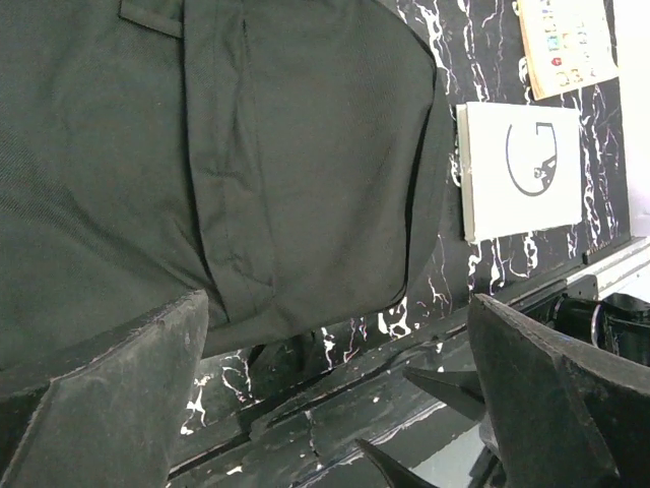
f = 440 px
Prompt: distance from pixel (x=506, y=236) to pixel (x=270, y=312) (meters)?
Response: 0.33 meters.

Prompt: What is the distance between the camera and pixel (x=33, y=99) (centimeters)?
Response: 26 centimeters.

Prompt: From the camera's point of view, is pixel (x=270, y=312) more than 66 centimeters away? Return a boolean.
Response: False

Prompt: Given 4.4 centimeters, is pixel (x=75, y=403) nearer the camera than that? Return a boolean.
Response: False

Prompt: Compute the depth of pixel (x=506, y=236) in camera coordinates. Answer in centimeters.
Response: 53 centimeters.

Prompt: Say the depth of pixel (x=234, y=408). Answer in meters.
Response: 0.36 meters.

